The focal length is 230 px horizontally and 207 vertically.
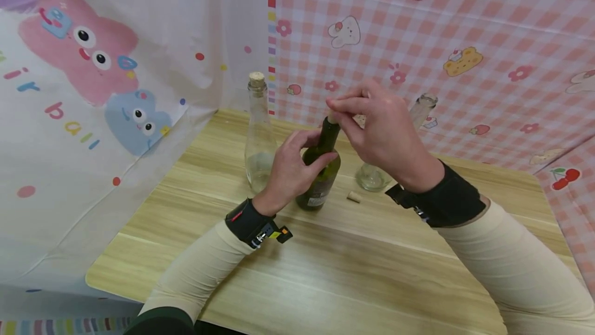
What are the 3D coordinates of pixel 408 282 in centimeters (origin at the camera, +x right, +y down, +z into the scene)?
(22.4, 26.4, 47.9)

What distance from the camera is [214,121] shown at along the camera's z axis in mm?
729

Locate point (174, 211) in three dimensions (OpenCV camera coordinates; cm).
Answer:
(-28.7, 11.2, 53.0)

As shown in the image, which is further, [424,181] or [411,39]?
[411,39]

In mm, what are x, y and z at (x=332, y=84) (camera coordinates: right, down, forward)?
(87, -241, 608)

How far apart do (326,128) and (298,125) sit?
40.0 centimetres

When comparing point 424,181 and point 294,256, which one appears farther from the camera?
point 294,256

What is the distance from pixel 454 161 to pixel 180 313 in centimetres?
79.3

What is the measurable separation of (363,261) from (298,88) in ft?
1.674

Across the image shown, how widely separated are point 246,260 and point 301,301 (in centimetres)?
14.0

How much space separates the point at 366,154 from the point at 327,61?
1.289 ft

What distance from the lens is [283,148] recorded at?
14.45 inches

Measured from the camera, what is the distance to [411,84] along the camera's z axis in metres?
0.558

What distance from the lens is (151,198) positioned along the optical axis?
549mm

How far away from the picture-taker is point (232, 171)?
634 millimetres

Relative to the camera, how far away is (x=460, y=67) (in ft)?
1.647

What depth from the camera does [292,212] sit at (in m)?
0.553

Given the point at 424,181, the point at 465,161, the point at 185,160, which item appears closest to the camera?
the point at 424,181

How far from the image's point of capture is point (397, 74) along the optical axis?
540 millimetres

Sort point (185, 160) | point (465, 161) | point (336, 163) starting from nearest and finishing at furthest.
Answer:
point (336, 163), point (185, 160), point (465, 161)

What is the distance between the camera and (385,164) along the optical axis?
0.267m

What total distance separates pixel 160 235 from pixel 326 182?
377 millimetres

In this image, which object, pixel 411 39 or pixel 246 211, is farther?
pixel 411 39
